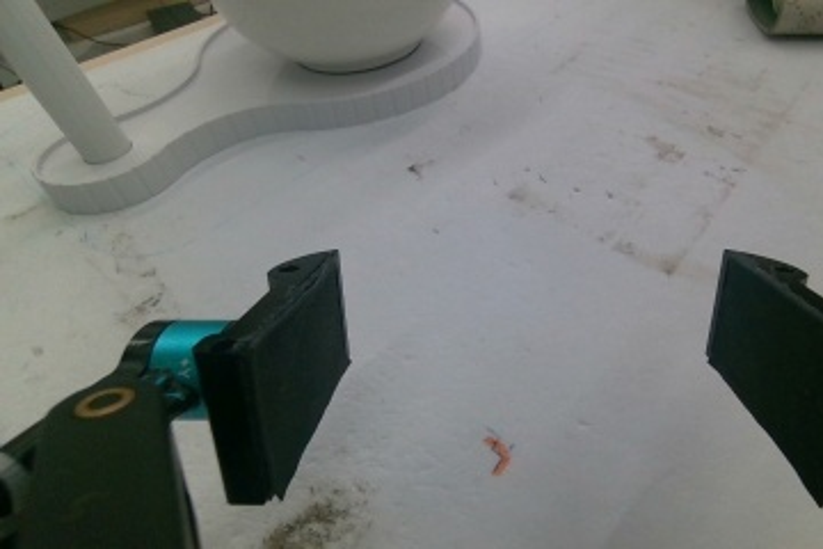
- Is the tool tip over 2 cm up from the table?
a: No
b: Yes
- b
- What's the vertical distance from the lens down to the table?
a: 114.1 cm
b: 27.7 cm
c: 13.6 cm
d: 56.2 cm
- c
